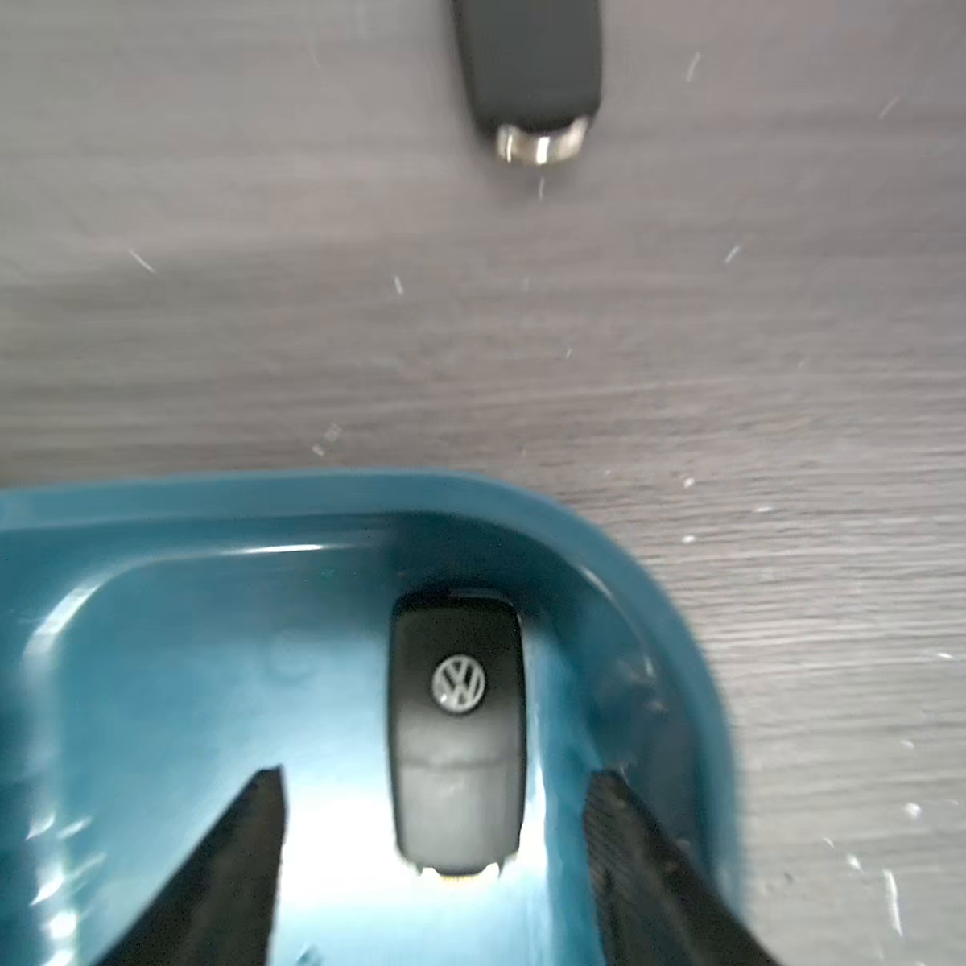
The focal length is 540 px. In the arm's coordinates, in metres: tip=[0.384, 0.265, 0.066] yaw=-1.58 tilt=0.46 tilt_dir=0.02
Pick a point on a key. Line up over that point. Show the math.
Key: at (457, 710)
Where the gripper would land: (456, 726)
Gap right in the picture ≈ 0.000 m
Gap up in the picture ≈ 0.003 m
Picture right, in the arm's axes = (cos(yaw), sin(yaw)) = (cos(-1.58), sin(-1.58)) = (-0.009, -1.000)
Picture up, in the arm's axes = (-sin(yaw), cos(yaw)) = (1.000, -0.009)
Move = gap right × picture right + gap up × picture up = 0.000 × (-0.009, -1.000) + 0.003 × (1.000, -0.009) = (0.003, 0.000) m
Goal = tip + move = (0.384, 0.265) + (0.003, 0.000) = (0.387, 0.265) m
Length of the move = √(0.003² + 0.000²) = 0.003 m
Already lined up (within 0.02 m)? 0.003 < 0.02, so yes
